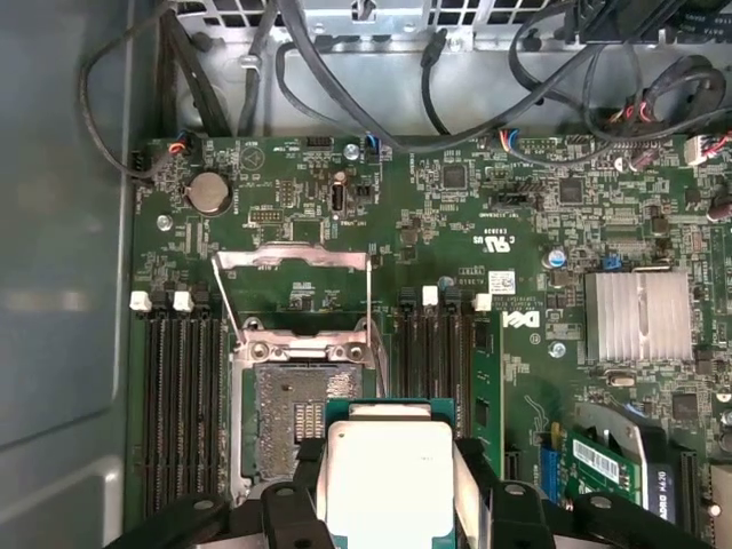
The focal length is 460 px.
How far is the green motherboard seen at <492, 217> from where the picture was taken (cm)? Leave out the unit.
22.6
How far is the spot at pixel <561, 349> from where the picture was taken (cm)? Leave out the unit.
21.9
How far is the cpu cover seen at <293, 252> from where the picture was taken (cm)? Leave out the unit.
22.6
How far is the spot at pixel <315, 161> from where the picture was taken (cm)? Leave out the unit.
23.0
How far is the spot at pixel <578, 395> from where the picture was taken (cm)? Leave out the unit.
21.9
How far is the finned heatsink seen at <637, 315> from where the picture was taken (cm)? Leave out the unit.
21.0
